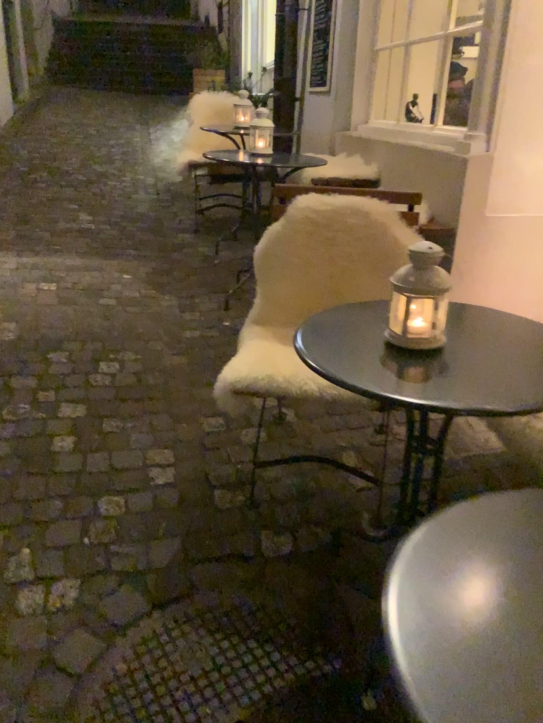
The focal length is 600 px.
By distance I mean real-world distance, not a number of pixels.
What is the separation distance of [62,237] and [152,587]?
292 centimetres

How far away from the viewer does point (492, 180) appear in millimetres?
2559

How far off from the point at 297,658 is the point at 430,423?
2.43ft

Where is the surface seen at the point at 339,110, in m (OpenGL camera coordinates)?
(0.48, 1.71, -4.22)

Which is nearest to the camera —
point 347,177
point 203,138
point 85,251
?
point 347,177

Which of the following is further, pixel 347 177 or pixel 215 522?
pixel 347 177

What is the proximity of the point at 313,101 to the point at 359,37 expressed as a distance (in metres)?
0.60

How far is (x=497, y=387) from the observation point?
3.45 feet

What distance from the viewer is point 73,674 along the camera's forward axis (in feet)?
4.50

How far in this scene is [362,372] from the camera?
110 cm

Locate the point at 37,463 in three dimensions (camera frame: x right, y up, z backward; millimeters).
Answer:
(-758, -356, -1958)

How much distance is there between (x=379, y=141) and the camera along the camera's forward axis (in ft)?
11.2

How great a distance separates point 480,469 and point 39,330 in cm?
198

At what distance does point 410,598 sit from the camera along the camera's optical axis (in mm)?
677

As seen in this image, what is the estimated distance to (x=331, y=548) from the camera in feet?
5.69

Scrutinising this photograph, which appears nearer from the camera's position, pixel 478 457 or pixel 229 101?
pixel 478 457

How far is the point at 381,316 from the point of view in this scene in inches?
53.1

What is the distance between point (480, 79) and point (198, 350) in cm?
165

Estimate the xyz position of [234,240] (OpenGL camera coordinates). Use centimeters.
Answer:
(-24, 77, -409)

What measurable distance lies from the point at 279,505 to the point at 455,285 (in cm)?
141

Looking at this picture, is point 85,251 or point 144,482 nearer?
point 144,482

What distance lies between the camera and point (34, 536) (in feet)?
5.58

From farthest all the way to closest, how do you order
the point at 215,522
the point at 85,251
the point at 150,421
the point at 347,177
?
the point at 85,251 > the point at 347,177 > the point at 150,421 > the point at 215,522
